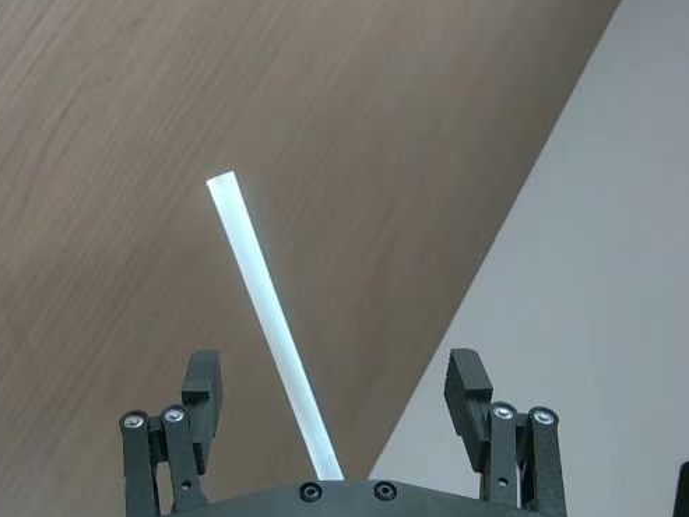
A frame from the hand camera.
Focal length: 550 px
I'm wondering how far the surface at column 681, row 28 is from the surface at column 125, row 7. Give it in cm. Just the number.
85.1
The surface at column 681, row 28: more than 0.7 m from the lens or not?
Yes
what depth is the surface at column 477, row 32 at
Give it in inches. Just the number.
23.5
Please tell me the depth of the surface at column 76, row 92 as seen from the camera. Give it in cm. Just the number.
29.0
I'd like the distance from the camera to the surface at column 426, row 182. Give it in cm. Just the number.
62.8
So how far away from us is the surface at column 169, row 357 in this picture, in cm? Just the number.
41.7
